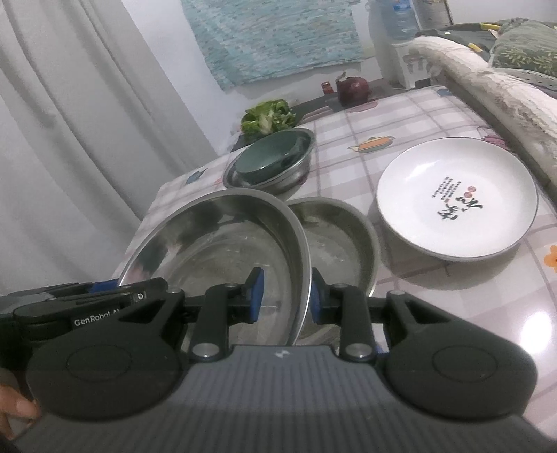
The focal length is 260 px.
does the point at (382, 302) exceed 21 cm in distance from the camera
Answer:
Nope
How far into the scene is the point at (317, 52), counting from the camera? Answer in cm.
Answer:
Around 175.7 cm
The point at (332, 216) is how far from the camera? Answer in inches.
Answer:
Around 11.3 in
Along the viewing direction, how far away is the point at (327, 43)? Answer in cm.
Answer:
Around 169.5 cm
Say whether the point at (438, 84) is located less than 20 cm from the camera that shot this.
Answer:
Nope
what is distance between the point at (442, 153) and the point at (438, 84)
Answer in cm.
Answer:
Around 37.9 cm
